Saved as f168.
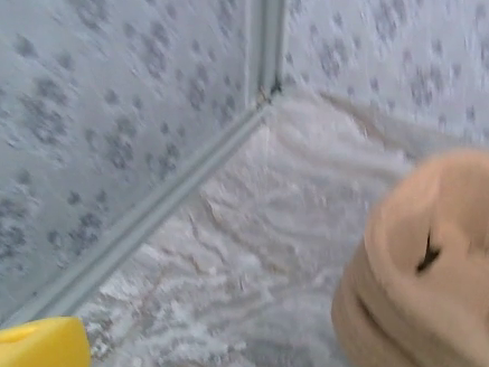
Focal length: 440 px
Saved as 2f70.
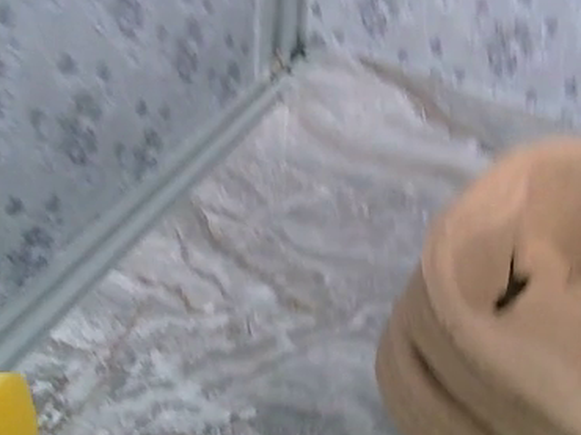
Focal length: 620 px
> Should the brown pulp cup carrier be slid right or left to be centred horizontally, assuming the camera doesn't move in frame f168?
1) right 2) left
2
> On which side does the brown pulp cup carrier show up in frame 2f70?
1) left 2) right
2
